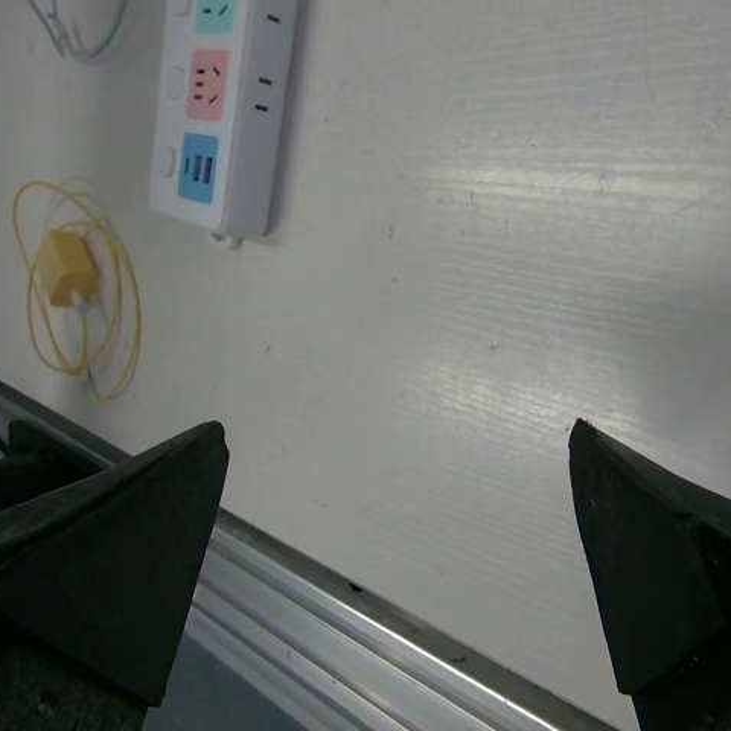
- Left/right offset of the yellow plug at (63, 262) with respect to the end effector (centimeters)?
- left: 26.2cm
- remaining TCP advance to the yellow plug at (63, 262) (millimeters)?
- 259mm
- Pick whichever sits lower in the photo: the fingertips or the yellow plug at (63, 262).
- the fingertips
